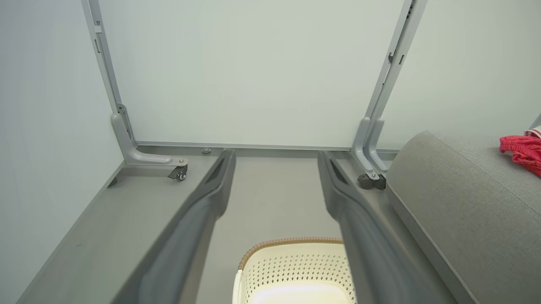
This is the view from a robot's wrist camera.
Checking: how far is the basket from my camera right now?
48.7 cm.
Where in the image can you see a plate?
Not visible.
